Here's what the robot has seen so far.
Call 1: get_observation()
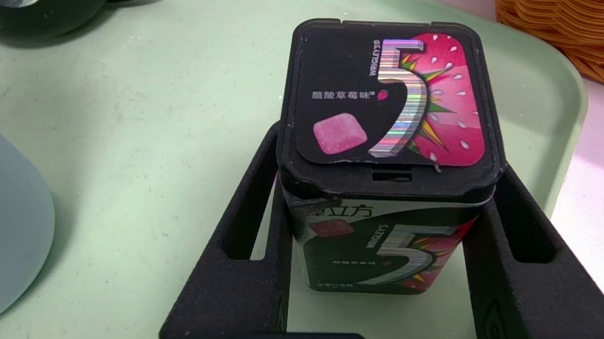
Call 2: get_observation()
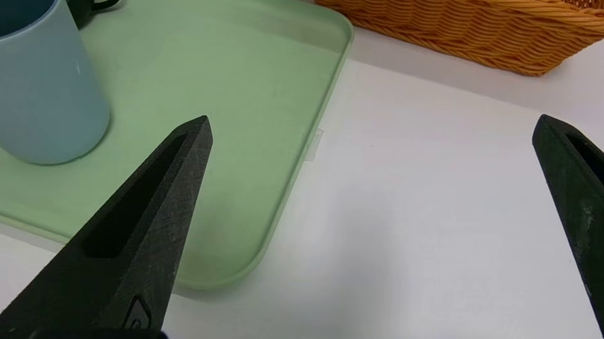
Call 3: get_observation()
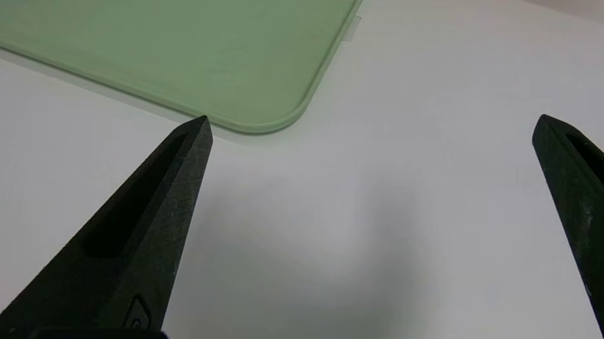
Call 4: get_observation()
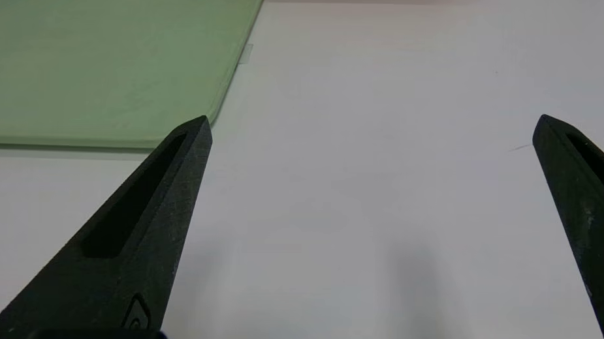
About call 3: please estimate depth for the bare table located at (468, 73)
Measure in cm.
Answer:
It's 29.3 cm away.
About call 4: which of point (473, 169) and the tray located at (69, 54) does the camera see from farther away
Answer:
The more distant is the tray located at (69, 54).
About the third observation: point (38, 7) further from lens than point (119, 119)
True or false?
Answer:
True
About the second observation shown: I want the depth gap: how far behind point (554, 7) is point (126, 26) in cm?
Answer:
It's 9.2 cm farther away.
